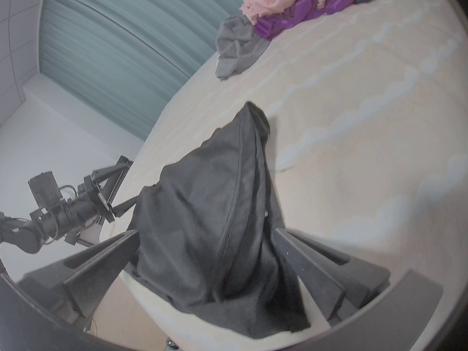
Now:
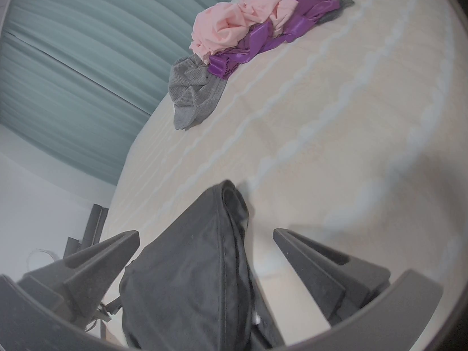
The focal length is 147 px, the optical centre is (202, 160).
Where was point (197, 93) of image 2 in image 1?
[241, 46]
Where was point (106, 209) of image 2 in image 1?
[131, 162]
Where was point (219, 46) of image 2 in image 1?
[267, 10]
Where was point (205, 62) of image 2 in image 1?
[252, 22]
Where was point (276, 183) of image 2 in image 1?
[296, 101]
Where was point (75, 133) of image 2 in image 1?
[114, 86]
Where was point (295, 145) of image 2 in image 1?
[316, 77]
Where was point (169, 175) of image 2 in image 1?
[203, 114]
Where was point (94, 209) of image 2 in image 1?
[120, 160]
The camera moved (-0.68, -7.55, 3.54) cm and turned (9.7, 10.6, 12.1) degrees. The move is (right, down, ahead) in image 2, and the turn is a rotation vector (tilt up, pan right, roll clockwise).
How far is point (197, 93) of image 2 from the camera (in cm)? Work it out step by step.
Same point in image 1: (241, 46)
Lens distortion: too large to triangulate
Depth: about 29.6 cm
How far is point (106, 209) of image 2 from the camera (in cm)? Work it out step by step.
Same point in image 1: (131, 162)
Lens distortion: too large to triangulate
Depth: about 211.6 cm
